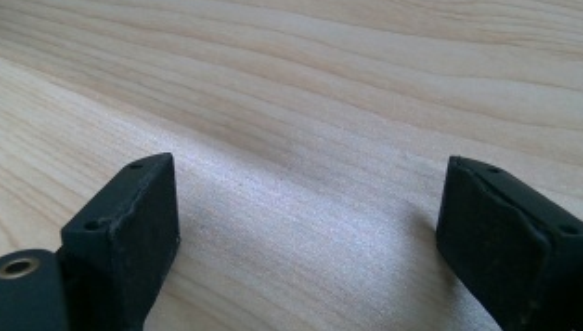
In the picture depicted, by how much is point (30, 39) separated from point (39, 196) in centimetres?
6.2

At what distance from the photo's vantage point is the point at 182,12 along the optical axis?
5.64 inches

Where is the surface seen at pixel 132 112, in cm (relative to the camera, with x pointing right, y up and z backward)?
(-4.9, 1.6, -12.2)

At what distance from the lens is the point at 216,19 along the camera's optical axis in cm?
14.2

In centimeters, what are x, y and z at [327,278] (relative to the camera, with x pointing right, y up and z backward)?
(0.9, -2.8, -10.0)

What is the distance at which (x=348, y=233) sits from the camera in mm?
106

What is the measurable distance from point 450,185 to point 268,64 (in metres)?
0.071

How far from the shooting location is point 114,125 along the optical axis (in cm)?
11.9

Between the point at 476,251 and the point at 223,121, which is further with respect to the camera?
the point at 223,121

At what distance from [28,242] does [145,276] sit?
0.051m

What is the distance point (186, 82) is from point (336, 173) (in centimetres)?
5.6

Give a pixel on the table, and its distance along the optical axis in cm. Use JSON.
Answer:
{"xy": [273, 67], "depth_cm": 13.2}

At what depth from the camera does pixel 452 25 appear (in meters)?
0.145

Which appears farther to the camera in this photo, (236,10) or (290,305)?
(236,10)

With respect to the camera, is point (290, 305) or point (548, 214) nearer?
point (548, 214)

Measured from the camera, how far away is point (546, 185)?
0.115m

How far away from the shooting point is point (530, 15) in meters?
0.149

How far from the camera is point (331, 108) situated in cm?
12.5
